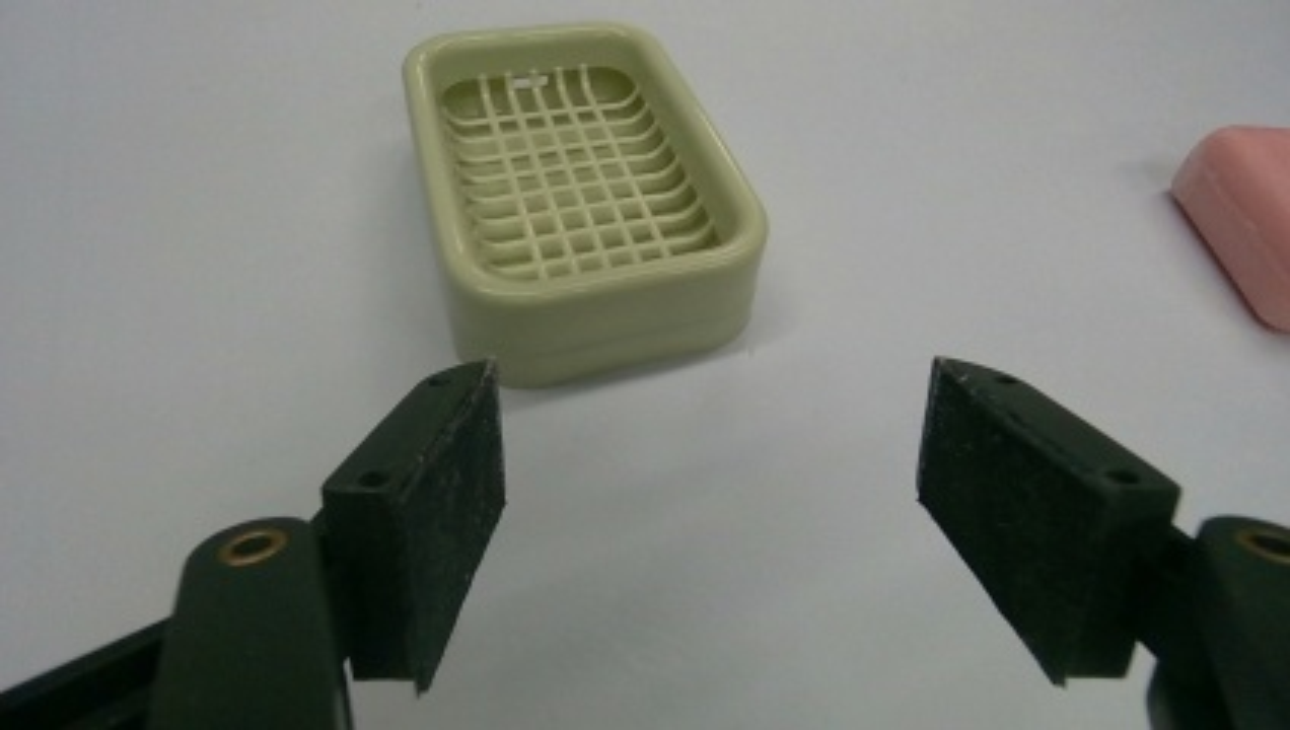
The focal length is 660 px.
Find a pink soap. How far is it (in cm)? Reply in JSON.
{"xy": [1233, 174], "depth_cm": 22.0}
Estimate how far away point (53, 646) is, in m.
0.130
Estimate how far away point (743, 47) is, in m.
0.288
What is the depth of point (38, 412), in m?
0.160
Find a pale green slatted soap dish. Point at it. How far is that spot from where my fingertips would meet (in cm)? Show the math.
Where the fingertips would meet: pixel (701, 409), depth: about 11.4 cm
Pale green slatted soap dish: pixel (597, 214), depth: about 19.5 cm
Ahead = object depth - fingertip depth = 19.5 - 11.4 = 8.1 cm
Right of the fingertips: about -2.4 cm
Down from the fingertips: about -5.2 cm
Straight-line distance = sqrt(ahead^2 + right^2 + down^2) = sqrt(8.1^2 + (-2.4)^2 + (-5.2)^2) = 9.9 cm
